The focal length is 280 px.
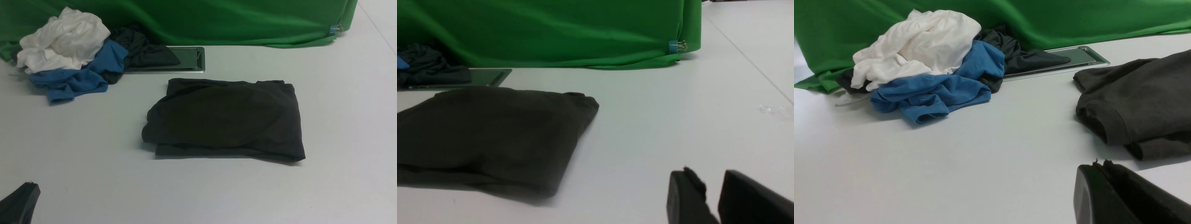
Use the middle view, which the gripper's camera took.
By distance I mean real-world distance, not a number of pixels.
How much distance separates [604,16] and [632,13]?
0.205 feet

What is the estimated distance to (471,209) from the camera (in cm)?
31.8

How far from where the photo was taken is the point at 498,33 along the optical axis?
2.194 ft

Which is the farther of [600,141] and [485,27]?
[485,27]

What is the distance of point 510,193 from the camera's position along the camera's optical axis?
33.5 centimetres

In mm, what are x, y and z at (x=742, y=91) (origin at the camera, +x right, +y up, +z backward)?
(251, 46, -506)

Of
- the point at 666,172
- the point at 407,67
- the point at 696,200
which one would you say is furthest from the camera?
the point at 407,67

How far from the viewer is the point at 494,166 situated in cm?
33.8

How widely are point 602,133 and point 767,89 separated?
311 millimetres

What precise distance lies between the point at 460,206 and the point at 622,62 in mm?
457

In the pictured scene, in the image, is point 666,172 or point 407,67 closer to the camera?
point 666,172

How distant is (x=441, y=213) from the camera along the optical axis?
315 millimetres

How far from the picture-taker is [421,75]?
0.628 metres

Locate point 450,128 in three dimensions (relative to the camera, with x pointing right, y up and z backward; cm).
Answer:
(-20.8, -1.6, -39.1)

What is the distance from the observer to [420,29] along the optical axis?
67.8 cm

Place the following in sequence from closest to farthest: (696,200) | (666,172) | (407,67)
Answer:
(696,200), (666,172), (407,67)

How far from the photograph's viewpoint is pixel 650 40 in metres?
0.653

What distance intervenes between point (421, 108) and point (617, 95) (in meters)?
0.320

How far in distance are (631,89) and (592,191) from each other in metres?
0.266

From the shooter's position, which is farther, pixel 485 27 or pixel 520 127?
pixel 485 27

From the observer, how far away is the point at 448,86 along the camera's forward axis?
608 millimetres

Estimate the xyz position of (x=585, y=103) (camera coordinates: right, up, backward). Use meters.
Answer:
(-0.027, 0.022, -0.465)

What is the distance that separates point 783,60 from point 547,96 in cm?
51.1
